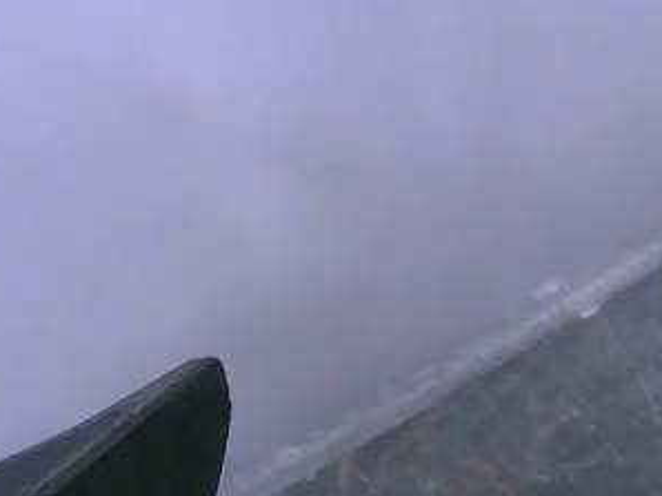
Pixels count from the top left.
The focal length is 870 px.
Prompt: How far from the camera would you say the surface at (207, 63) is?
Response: 0.259 m

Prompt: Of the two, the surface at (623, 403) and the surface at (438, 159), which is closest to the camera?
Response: the surface at (438, 159)

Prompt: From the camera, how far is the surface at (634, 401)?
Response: 0.363 m

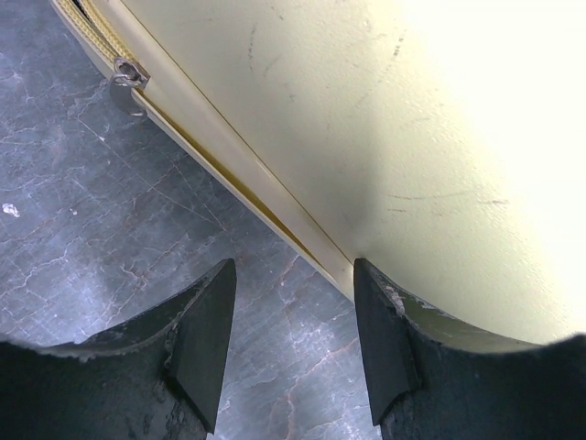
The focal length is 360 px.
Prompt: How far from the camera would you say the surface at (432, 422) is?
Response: 0.067 m

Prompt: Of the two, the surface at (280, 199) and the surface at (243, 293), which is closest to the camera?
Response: the surface at (280, 199)

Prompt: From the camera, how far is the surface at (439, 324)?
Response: 0.081 m

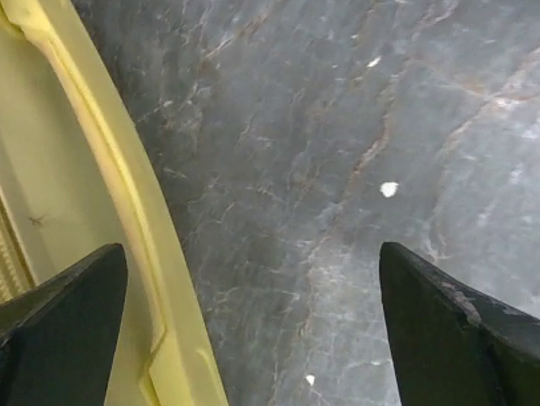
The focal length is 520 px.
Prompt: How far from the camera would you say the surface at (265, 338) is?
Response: 0.254 m

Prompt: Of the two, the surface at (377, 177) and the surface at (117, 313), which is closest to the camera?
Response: the surface at (117, 313)

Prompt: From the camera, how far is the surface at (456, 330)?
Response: 0.092 m

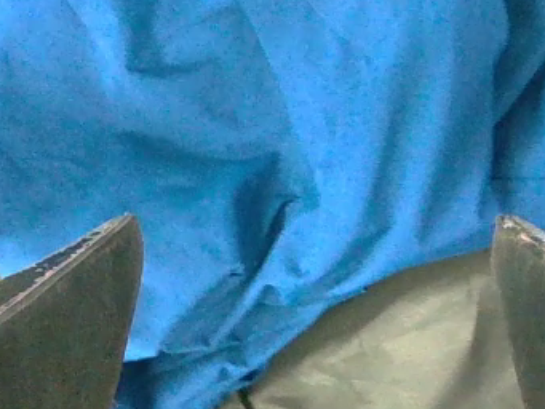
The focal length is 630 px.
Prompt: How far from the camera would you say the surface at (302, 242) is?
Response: 0.235 m

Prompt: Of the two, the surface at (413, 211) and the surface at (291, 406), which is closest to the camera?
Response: the surface at (413, 211)

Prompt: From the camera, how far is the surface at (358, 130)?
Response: 0.216 m

